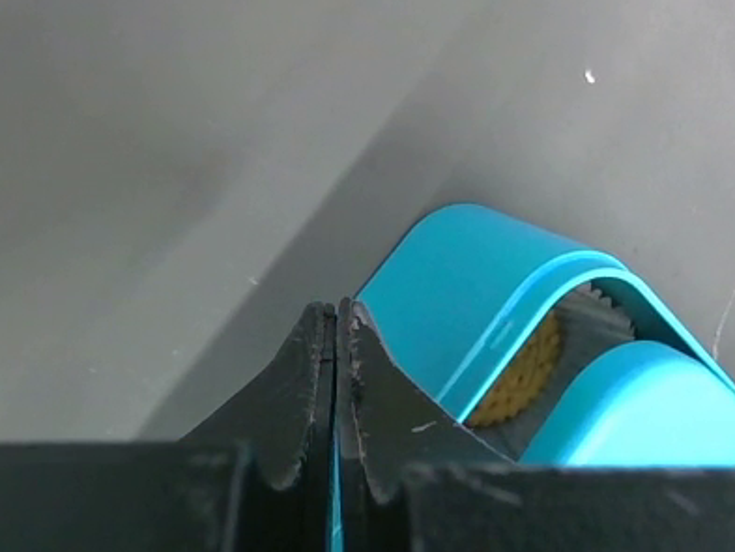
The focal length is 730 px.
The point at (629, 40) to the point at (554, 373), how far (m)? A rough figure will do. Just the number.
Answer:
0.10
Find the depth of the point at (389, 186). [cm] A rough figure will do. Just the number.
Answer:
20
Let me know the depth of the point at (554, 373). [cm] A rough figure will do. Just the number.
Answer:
23
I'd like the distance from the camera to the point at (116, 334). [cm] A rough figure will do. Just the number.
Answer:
18
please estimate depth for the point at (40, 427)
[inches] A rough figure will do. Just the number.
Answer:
7
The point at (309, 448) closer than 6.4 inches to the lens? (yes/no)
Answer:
Yes
